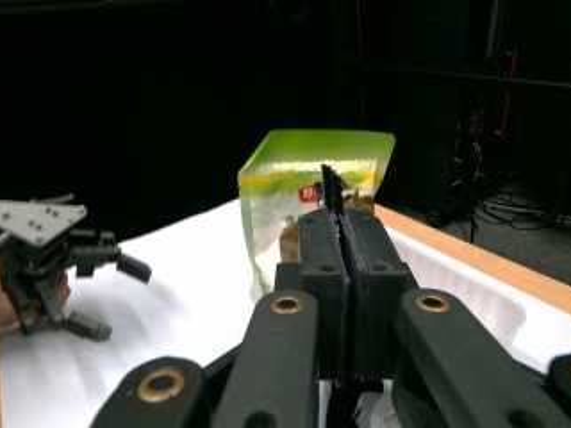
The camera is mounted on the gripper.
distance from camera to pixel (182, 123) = 131 centimetres
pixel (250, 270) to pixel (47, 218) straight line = 24 centimetres
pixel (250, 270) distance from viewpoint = 53 centimetres
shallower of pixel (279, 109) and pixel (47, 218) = Pixel (47, 218)
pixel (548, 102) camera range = 157 centimetres
